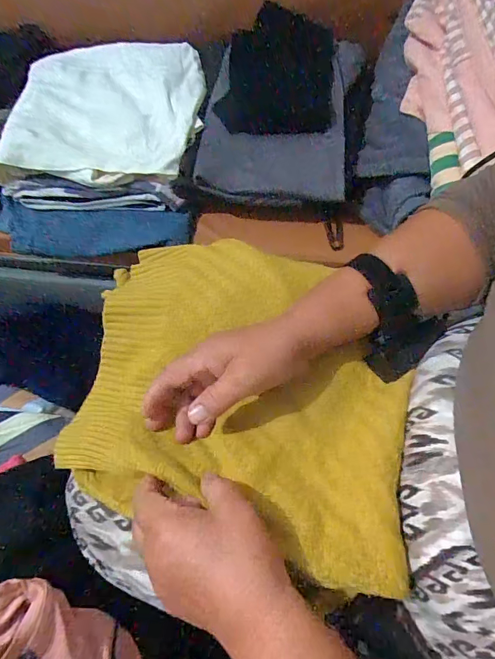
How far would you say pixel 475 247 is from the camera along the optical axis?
302 millimetres

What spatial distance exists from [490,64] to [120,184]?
0.463 m

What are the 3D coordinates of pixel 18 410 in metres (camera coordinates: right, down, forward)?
(-0.306, 0.107, 0.561)

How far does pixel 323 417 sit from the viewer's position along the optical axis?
0.352 m

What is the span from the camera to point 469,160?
467 millimetres

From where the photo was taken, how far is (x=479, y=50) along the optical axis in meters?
0.458

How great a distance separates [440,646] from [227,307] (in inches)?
11.48

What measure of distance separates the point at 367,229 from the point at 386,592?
0.444 meters

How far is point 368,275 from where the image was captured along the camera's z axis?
33.7cm

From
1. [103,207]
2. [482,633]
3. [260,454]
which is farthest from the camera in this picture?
[103,207]

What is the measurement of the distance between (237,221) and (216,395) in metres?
0.334

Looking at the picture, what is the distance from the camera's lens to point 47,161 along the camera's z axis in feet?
1.769

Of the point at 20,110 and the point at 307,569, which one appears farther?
the point at 20,110

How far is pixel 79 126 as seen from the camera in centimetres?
57.7

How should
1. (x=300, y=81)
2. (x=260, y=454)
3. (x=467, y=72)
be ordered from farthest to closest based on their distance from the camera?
(x=300, y=81) > (x=467, y=72) > (x=260, y=454)

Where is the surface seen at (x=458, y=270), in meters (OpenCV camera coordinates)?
(0.162, -0.046, 0.312)

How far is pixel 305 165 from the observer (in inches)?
21.81

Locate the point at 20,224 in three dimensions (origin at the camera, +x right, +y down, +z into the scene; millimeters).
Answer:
(-320, -149, 586)

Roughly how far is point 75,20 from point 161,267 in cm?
51.3

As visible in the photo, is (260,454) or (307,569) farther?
(260,454)

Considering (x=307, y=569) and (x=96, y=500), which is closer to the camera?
(x=307, y=569)

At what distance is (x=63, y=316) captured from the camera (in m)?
0.664

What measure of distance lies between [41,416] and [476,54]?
27.58 inches
